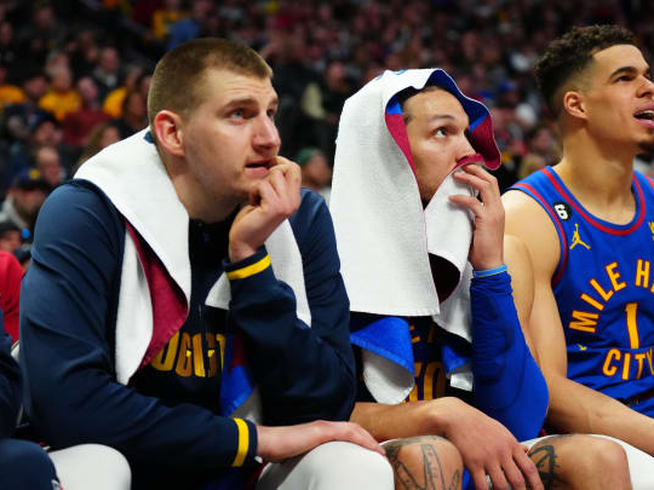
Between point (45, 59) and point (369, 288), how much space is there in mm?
16354

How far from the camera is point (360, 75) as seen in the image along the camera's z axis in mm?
24778

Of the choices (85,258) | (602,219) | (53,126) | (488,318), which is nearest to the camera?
(85,258)

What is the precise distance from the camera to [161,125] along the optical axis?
16.4 ft

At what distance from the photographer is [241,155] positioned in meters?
4.93

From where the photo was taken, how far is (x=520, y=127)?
23870 millimetres

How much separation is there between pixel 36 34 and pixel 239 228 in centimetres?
1786

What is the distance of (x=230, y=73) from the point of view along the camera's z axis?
16.4 ft

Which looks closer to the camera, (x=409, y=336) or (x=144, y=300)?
(x=144, y=300)

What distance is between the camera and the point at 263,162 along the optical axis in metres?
5.03

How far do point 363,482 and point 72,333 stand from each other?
741mm

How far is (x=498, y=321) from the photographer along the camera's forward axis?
17.9ft

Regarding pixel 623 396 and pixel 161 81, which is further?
pixel 623 396

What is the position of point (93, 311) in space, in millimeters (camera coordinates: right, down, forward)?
(-538, 154, 4525)

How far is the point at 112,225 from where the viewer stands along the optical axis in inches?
186

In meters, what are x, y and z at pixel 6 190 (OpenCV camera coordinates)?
(-2.69, -0.46, 16.45)

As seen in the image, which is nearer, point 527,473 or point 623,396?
point 527,473

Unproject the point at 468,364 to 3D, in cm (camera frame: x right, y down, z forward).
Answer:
(42, 35, 577)

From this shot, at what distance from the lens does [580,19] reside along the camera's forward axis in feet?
114

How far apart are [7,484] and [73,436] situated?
634 mm

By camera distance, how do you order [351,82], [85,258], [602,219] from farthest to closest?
[351,82], [602,219], [85,258]

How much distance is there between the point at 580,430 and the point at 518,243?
68 cm

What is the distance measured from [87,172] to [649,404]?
2345 mm
